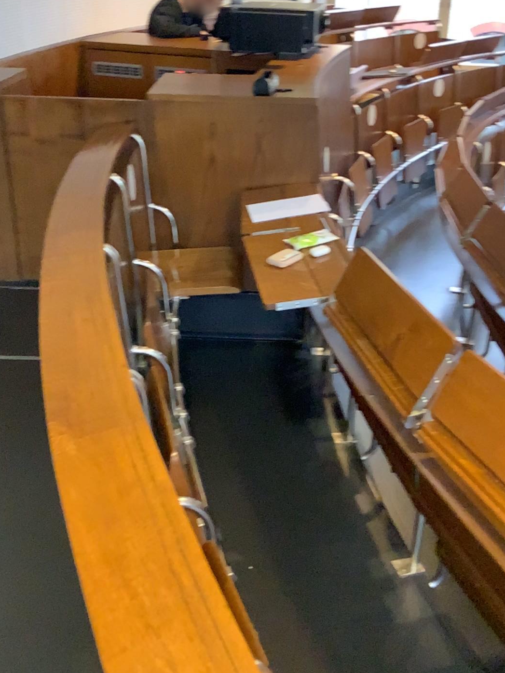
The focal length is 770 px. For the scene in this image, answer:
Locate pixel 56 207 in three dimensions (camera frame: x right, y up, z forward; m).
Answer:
(-0.55, 0.36, 2.11)

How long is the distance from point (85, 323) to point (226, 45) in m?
3.17

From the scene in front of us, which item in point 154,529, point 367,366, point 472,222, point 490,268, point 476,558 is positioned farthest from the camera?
point 472,222

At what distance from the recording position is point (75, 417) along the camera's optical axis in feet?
4.09

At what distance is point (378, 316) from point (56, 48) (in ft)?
10.4

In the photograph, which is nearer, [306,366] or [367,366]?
[367,366]

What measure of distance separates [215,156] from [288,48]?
1196mm

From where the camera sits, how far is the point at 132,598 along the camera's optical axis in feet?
2.99

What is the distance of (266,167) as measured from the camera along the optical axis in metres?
3.24

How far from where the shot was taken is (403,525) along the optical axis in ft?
8.61

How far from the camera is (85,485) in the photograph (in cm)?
110

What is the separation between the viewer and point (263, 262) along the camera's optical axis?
249cm

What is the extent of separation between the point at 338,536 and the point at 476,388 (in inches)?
41.0

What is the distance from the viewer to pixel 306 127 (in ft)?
10.3

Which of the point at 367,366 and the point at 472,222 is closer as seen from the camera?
the point at 367,366

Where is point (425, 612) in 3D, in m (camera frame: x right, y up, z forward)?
(0.48, -0.76, 2.19)

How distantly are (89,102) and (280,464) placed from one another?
1722mm

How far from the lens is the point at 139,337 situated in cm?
243

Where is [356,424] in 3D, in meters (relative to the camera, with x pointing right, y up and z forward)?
(0.40, -0.33, 2.95)

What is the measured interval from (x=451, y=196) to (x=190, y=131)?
1.27m

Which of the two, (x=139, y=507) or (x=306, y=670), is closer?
(x=139, y=507)

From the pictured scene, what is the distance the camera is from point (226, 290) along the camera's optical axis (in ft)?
10.7

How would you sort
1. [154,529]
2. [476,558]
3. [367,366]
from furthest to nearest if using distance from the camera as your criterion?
1. [367,366]
2. [476,558]
3. [154,529]
